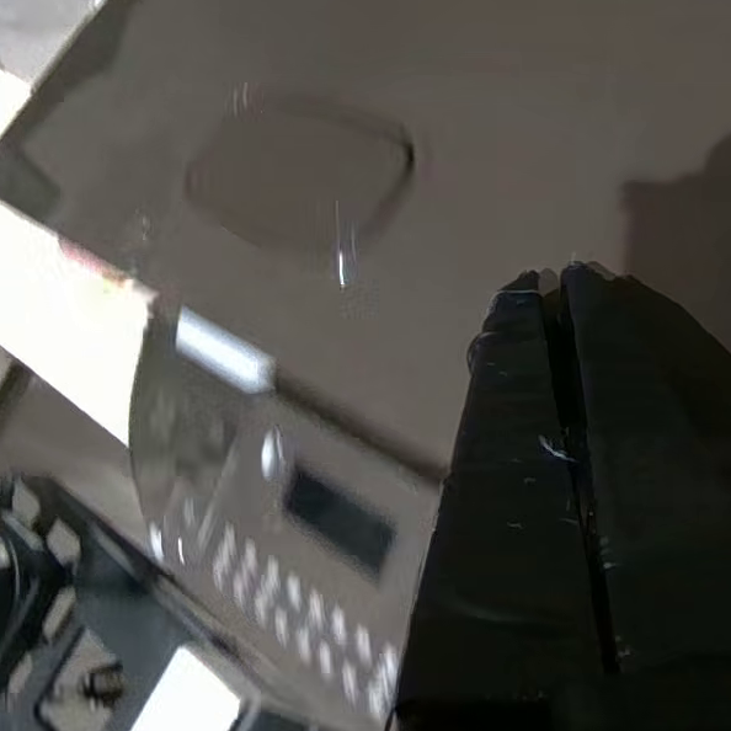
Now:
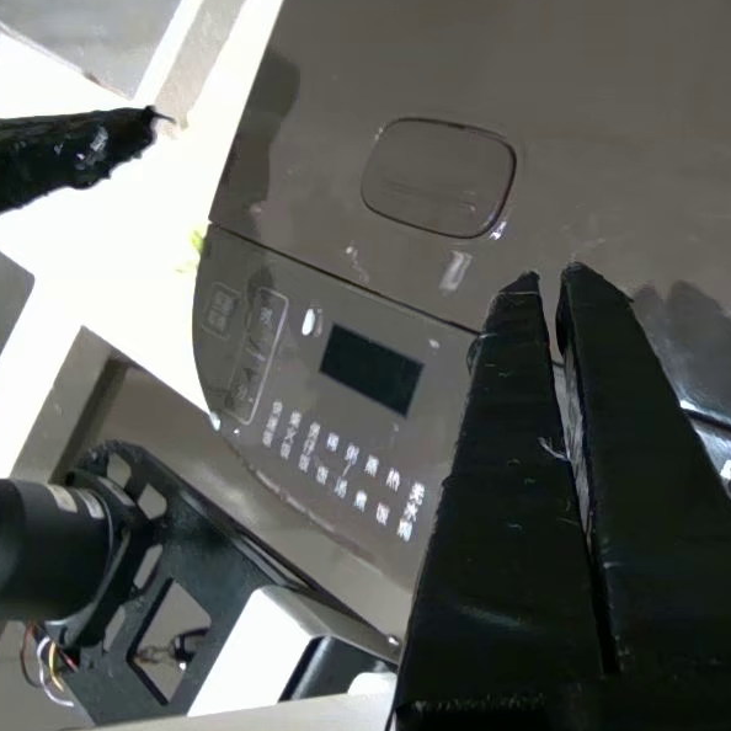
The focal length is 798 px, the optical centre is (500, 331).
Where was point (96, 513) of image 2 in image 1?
[1, 559]
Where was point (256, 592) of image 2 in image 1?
[180, 649]
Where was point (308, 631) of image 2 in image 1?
[237, 695]
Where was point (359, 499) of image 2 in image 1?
[318, 659]
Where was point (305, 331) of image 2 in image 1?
[263, 466]
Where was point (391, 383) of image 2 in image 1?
[368, 543]
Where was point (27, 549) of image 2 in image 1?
out of view
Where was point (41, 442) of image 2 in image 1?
out of view
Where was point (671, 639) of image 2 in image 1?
on the gripper
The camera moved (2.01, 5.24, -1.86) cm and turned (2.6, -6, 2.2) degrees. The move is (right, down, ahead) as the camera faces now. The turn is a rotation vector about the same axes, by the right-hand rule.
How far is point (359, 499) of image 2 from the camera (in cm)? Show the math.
Match in image 1: (318, 659)
Lens distortion: small
With the camera's turn undone = (318, 659) rotated by (-2.6, 6, -2.2) degrees = (415, 701)
Disparity in y = 701 - 499 = 202 px
Pixels from centre = 701 - 331 = 370 px
Depth = (focal length * move down - pixels from centre * move ahead) / disparity = (798 * 5.24 - 370 * (-1.86)) / 202 = (4181.52 - (-688.2)) / 202 = 4869.72 / 202 = 24.1 cm
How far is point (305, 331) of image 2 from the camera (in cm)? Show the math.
Match in image 1: (263, 466)
Lens distortion: small
With the camera's turn undone = (263, 466) rotated by (-2.6, 6, -2.2) degrees = (356, 507)
Disparity in y = 507 - 331 = 176 px
Pixels from centre = 507 - 331 = 176 px
Depth = (focal length * move down - pixels from centre * move ahead) / disparity = (798 * 5.24 - 176 * (-1.86)) / 176 = (4181.52 - (-327.36)) / 176 = 4508.88 / 176 = 25.6 cm
